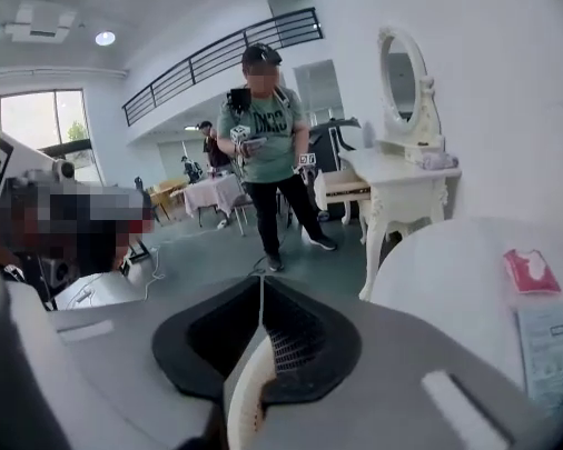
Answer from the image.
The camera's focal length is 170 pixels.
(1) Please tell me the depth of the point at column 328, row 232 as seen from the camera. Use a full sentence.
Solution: The point at column 328, row 232 appears at a camera distance of 176.2 cm.
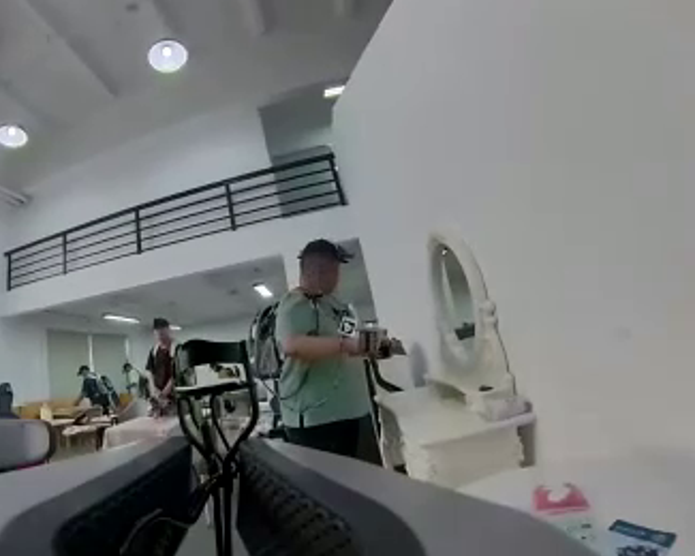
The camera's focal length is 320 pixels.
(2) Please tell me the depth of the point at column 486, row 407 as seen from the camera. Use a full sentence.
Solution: The point at column 486, row 407 appears at a camera distance of 123.0 cm.
